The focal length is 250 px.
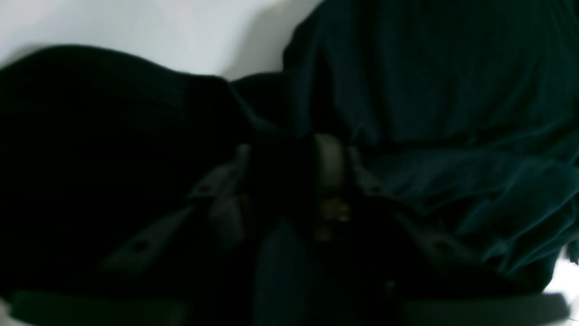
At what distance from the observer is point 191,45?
4.26 inches

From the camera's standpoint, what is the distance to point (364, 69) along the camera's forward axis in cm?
12.8

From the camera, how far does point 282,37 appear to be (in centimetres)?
12.0

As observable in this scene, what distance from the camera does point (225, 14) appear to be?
112 mm

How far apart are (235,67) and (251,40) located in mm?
17

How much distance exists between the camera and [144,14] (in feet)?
0.33

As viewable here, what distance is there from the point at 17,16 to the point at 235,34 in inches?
3.15

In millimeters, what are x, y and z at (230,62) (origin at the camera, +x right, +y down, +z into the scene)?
(-29, -47, 113)

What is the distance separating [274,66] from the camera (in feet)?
0.38

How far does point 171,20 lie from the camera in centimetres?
10.5

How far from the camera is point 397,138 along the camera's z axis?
137mm

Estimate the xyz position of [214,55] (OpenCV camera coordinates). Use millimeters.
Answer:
(-36, -50, 111)

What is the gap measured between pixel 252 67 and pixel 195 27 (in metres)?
0.03

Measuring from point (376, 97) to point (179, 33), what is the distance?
0.326ft

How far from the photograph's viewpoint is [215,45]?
112mm

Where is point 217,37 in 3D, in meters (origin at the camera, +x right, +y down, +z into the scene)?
(-0.035, -0.059, 0.112)

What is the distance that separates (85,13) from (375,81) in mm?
131
